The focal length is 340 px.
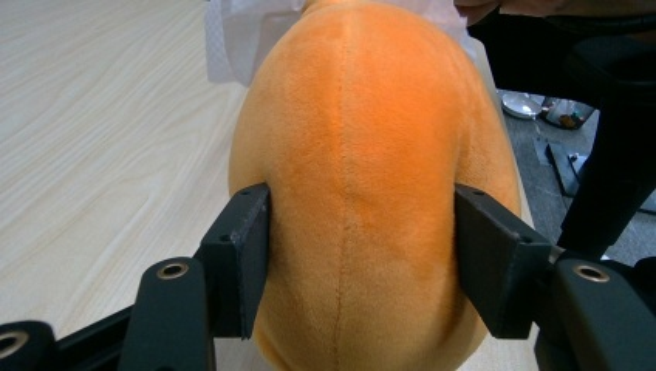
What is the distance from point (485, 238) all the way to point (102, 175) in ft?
0.737

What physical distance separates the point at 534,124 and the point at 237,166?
1777 mm

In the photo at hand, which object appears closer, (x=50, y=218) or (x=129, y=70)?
(x=50, y=218)

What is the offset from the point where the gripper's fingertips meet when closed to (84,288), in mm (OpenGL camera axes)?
(-126, -42, -45)

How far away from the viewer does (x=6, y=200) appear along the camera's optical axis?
7.62 inches

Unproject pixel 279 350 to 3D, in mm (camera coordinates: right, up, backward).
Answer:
(-13, -43, -88)

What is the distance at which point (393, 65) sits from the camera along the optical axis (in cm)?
8.5

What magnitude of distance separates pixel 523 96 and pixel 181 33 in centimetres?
172.8

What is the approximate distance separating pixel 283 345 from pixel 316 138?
0.054m

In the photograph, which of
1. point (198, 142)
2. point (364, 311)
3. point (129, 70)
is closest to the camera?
point (364, 311)

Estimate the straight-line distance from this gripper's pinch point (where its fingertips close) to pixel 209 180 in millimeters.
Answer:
131

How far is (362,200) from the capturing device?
7.7 centimetres

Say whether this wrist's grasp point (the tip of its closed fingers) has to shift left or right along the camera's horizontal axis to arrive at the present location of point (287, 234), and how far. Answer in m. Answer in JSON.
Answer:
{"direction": "left", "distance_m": 0.020}

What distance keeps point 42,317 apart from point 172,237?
0.062 meters

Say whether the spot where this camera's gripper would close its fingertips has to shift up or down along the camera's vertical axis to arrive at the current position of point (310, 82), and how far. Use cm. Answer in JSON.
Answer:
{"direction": "up", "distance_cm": 3.4}

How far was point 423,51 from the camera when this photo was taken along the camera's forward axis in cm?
9.0

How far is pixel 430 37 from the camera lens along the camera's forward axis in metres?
0.095

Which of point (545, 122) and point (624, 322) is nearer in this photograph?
point (624, 322)

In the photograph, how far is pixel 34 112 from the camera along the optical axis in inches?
10.03

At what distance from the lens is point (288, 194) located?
0.083m

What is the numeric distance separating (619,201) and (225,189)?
0.435 m

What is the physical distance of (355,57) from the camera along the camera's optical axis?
0.278 feet

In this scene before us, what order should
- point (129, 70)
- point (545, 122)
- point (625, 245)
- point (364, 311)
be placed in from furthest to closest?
point (545, 122)
point (625, 245)
point (129, 70)
point (364, 311)

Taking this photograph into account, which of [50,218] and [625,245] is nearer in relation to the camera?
[50,218]

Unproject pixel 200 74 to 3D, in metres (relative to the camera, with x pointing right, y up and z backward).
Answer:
(-0.117, 0.102, -0.307)

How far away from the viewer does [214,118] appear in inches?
10.27

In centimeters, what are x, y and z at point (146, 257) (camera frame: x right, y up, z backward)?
(-9.3, -3.7, -17.2)
